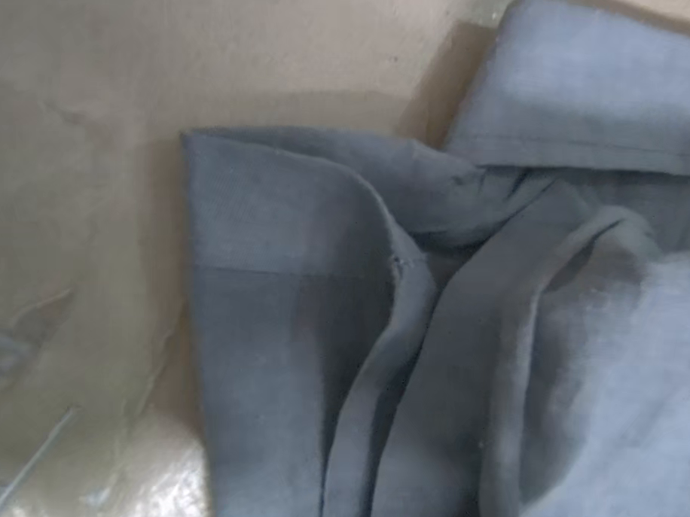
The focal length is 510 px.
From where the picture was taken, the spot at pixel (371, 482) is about 122 millimetres away.
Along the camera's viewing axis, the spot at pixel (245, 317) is 121 millimetres out.
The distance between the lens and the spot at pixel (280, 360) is 123 millimetres.
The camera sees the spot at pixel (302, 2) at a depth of 122 millimetres.
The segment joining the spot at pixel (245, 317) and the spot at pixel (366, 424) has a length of 36 millimetres.
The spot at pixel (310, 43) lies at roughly 123 millimetres from the camera.
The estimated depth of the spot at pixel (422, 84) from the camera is 132 millimetres.
